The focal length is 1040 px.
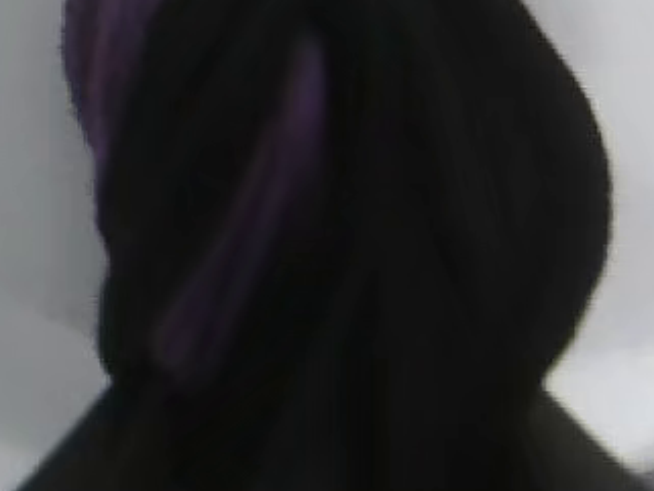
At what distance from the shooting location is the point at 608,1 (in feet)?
0.450

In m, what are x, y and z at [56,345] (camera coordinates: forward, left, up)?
(0.159, 0.041, -0.015)

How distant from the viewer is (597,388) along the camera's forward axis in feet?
0.492

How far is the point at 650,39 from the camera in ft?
0.452

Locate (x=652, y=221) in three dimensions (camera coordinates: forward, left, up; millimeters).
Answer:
(144, -44, 3)

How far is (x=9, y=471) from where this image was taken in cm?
16.5

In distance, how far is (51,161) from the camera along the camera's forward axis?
15.2cm

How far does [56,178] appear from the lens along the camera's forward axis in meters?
0.153

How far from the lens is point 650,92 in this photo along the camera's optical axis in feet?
0.458

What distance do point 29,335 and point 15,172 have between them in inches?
0.99

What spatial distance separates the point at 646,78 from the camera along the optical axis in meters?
0.139

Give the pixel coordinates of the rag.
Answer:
(343,237)
